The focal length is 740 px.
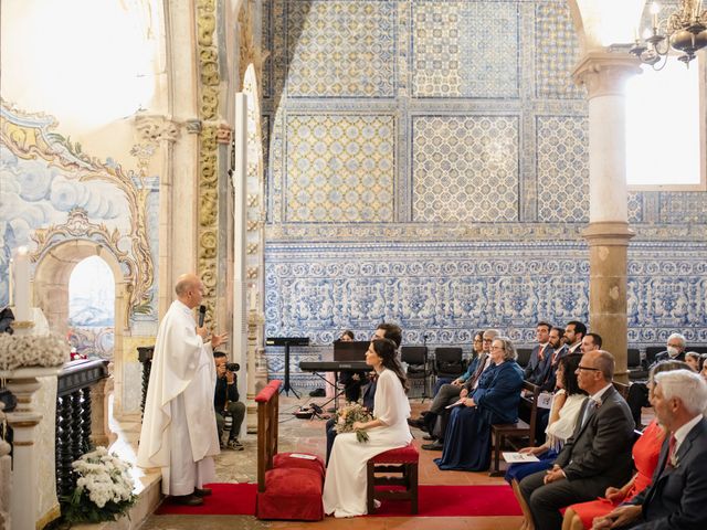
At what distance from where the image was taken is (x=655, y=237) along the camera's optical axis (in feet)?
47.7

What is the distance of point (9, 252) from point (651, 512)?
6.85 meters

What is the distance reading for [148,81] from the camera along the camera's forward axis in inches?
337

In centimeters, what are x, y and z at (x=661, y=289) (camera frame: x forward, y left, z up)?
(1444, -599, -48)

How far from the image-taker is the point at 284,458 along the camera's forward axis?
6.59 m

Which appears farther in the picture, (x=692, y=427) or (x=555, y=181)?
(x=555, y=181)

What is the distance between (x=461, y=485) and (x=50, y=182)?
545cm

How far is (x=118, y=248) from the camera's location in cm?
845

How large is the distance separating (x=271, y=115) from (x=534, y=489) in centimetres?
1085

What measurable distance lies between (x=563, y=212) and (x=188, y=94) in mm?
8517

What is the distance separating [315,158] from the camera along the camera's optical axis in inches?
576

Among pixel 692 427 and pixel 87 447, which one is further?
pixel 87 447

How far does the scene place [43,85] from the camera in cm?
825

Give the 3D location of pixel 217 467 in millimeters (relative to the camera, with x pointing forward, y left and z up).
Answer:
(7523, 1384, -2056)

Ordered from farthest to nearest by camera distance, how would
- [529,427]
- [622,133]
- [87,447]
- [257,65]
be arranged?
[257,65] > [622,133] > [529,427] > [87,447]

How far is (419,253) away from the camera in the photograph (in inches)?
568

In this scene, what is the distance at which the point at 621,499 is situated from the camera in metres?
4.52

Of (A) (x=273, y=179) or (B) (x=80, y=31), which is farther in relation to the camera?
(A) (x=273, y=179)

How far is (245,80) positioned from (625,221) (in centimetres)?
656

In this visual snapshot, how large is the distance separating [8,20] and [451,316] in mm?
9217

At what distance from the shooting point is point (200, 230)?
8.73m

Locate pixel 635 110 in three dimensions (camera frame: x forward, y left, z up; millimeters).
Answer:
(14914, -5676, 3099)

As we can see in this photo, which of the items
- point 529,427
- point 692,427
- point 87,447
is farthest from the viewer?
point 529,427
